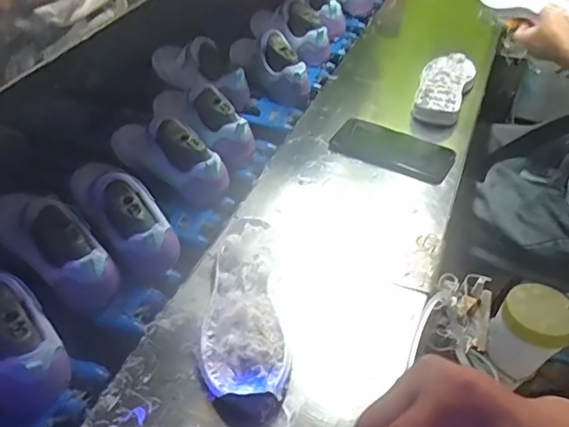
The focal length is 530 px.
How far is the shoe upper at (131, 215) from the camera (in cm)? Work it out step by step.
Edges: (83, 165), (166, 272)
Physical size parallel to the image plane ~ 15.1 cm
Size in the image = sqrt((166 - 83)**2 + (272 - 165)**2) = 135 px
Depth = focal length * physical size / size in the image = 530 * 15.1 / 135 = 59.3 cm
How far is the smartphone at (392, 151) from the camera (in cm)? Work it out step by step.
Edges: (336, 131), (450, 169)
Physical size parallel to the image plane ~ 16.1 cm
Size in the image = sqrt((450 - 336)**2 + (169 - 131)**2) = 120 px
Depth = focal length * physical size / size in the image = 530 * 16.1 / 120 = 71.1 cm
